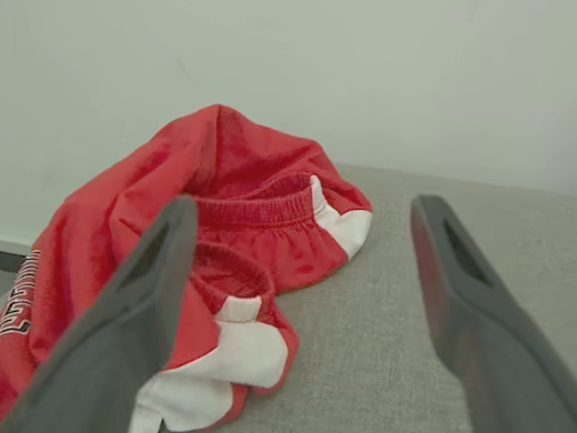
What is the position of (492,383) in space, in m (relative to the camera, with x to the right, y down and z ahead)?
(0.026, 0.021, 0.071)

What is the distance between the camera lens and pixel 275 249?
29.8cm

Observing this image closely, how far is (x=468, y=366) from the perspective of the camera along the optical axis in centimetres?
7.9

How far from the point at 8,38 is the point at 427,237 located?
698 millimetres

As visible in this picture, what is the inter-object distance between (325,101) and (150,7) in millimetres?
219

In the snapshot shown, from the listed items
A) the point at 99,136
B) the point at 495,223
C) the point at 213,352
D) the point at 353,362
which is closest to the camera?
the point at 213,352

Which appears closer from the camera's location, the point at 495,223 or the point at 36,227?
the point at 495,223

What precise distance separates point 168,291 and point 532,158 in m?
0.56

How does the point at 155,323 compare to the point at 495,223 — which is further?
the point at 495,223

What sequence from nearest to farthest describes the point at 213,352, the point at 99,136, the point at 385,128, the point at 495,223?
1. the point at 213,352
2. the point at 495,223
3. the point at 385,128
4. the point at 99,136

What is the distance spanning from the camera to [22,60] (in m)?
0.66

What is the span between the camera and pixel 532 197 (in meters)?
0.40

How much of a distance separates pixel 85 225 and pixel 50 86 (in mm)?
501

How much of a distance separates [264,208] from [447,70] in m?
0.33

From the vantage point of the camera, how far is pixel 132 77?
0.63 meters

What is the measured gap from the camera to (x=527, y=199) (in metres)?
0.39

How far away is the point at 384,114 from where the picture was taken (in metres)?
0.58

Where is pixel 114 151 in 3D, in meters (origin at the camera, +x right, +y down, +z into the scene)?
(-0.221, -0.084, 0.694)

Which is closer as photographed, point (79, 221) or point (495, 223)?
point (79, 221)

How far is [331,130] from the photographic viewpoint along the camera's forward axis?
1.981ft

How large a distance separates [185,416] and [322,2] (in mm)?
433

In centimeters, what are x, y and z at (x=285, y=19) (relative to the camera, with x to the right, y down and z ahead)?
(-0.3, -20.6, 55.3)

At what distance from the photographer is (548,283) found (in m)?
0.31
